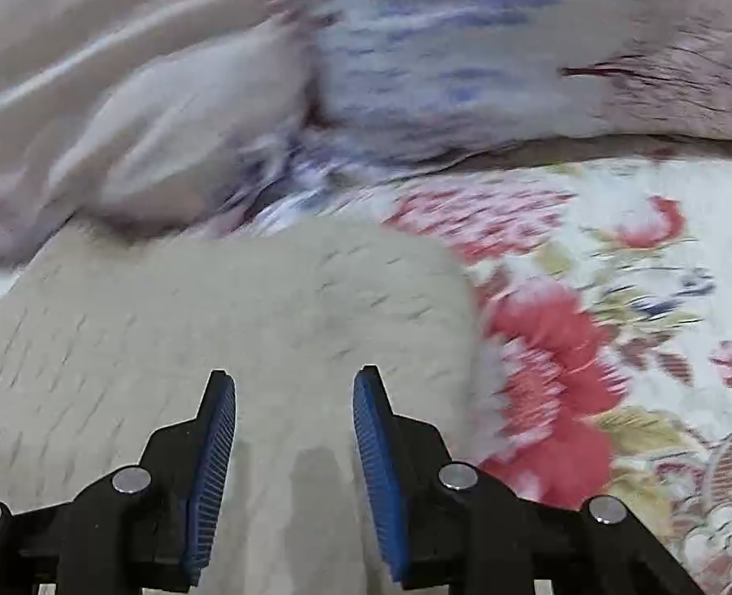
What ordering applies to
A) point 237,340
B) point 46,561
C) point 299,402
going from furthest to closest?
point 237,340 → point 299,402 → point 46,561

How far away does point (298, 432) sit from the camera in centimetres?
15.3

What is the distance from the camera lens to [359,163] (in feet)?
1.001

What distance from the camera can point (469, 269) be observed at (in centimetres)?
24.4

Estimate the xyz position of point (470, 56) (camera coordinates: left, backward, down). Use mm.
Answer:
(-60, -243, -127)

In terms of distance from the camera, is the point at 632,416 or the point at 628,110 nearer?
the point at 632,416

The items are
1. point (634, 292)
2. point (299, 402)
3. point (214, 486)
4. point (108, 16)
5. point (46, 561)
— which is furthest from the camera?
point (108, 16)

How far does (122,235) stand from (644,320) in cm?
31.3

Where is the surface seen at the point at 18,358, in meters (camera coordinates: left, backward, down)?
(0.160, -0.192, 0.032)

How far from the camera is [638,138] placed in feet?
0.909

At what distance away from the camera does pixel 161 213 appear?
0.986 feet

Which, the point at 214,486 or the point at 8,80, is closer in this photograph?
the point at 214,486

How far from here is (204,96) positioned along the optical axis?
264mm

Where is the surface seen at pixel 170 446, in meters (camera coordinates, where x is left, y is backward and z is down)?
(0.036, -0.086, 0.029)

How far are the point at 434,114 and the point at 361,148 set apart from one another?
2.16 inches

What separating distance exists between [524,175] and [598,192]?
0.153ft

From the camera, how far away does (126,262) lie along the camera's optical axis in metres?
0.257

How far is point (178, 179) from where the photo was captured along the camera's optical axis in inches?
11.21

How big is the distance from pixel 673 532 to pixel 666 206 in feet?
0.566

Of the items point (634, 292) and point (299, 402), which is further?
point (634, 292)

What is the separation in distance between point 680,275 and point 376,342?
15.5 cm

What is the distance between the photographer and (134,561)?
0.201 feet

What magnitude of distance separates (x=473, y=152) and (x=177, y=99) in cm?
18.2
